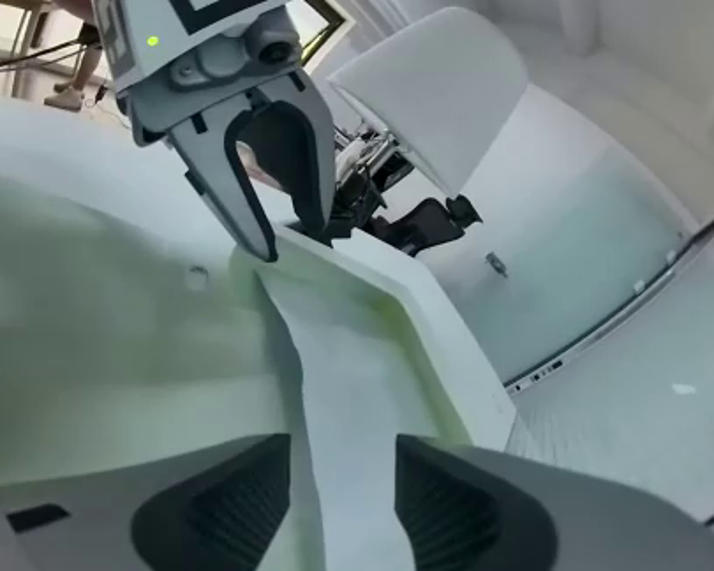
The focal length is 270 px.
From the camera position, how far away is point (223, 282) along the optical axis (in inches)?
10.05

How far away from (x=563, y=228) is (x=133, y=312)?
7.623 ft

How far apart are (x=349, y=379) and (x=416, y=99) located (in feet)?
0.98

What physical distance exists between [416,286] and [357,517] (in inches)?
25.61

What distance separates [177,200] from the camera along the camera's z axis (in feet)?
0.94

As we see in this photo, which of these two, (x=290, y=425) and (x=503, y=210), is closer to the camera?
(x=290, y=425)

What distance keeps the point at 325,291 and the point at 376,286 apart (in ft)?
0.22

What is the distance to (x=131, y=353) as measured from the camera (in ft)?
0.48

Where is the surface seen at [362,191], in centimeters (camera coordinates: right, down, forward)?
(0.8, -13.2, 36.3)

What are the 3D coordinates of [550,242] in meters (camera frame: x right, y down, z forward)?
(1.422, -0.336, 1.725)

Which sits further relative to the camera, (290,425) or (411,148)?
(411,148)

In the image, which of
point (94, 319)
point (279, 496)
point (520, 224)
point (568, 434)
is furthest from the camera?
point (520, 224)

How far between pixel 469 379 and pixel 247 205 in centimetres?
63.8

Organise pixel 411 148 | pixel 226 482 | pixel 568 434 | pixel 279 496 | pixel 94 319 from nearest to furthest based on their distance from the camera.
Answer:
pixel 226 482 < pixel 279 496 < pixel 94 319 < pixel 411 148 < pixel 568 434

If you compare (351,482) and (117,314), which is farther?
(351,482)

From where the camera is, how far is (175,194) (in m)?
0.29

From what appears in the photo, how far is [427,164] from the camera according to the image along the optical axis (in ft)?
0.85

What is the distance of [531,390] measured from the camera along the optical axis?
89.8 centimetres

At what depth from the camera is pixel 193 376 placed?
0.17 meters

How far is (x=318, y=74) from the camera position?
2305 millimetres

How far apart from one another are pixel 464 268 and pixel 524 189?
79.3cm

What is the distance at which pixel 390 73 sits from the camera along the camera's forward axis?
240 mm

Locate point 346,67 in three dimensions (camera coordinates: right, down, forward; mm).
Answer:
(-8, -238, 248)
